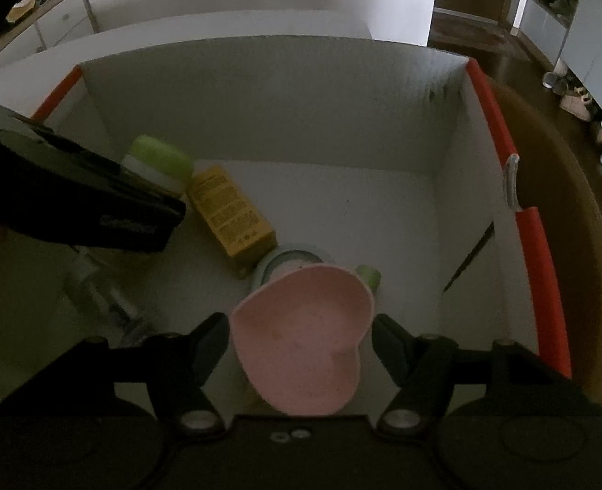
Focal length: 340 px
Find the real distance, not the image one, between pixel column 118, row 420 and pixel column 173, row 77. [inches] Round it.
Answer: 8
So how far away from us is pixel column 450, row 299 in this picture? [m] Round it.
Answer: 0.18
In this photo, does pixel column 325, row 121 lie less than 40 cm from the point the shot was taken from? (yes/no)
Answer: yes
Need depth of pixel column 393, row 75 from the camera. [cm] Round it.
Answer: 18
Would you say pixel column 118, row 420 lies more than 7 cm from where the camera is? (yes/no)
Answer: no
